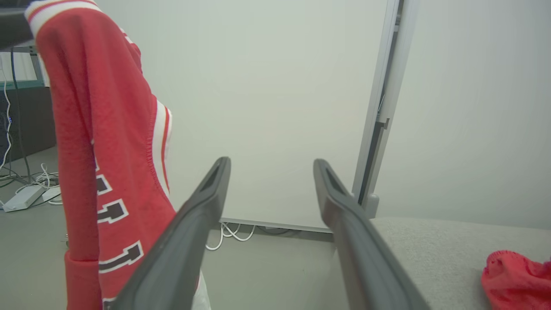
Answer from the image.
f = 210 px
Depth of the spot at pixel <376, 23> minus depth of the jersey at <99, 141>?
about 41.4 cm

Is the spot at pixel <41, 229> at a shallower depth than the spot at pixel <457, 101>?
nope

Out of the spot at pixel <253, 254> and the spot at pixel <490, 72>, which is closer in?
the spot at pixel <490, 72>

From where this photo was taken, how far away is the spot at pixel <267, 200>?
about 77.3 cm

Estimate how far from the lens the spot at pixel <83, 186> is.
about 14.3 cm

